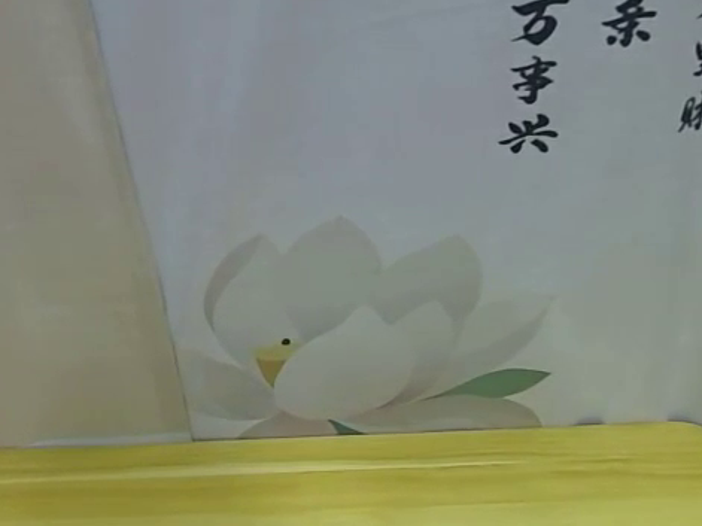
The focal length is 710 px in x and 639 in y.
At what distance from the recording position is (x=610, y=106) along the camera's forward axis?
68.6 cm

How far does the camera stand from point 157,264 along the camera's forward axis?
69.6cm

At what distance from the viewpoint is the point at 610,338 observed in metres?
0.828

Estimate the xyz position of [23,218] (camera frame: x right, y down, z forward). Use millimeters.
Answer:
(-313, -48, 647)

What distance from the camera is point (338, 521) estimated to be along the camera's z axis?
720 millimetres

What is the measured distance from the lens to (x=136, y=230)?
0.669 metres

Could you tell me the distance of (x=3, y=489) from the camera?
73.1cm

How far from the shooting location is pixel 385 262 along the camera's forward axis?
2.425 ft

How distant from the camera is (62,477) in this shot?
0.754m

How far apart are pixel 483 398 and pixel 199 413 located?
13.03 inches

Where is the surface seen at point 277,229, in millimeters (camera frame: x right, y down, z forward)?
(-74, -37, 703)

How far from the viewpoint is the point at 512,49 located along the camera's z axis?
650mm

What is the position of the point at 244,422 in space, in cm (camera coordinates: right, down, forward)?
(-12.7, 21.0, 82.8)
